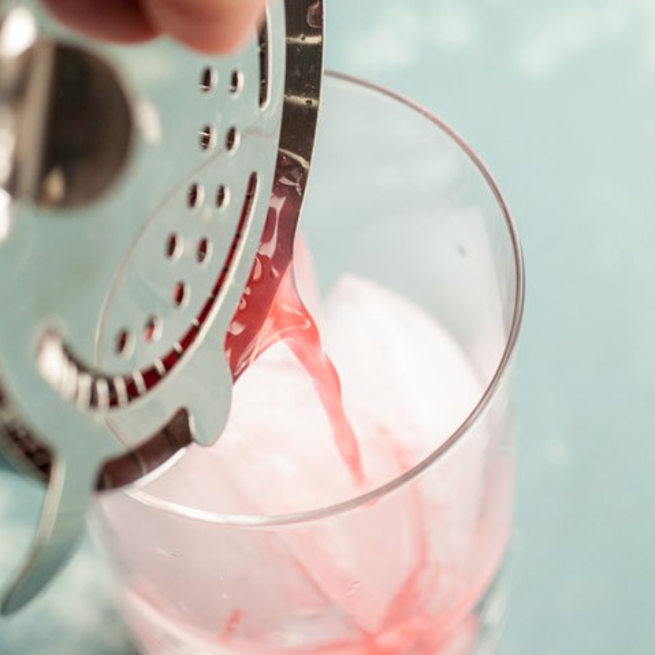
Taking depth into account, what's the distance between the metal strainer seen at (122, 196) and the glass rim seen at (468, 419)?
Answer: around 0.085 m
